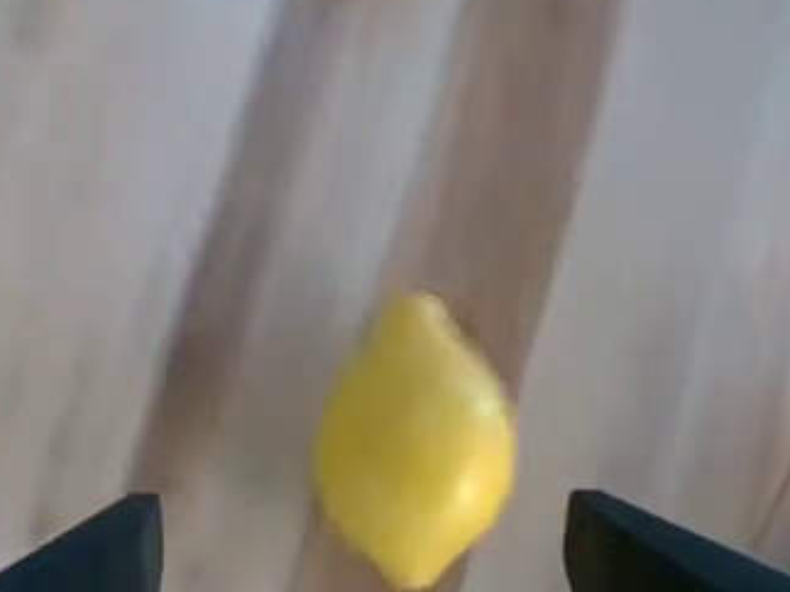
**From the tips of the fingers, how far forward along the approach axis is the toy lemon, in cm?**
5.7

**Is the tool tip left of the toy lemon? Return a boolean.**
true

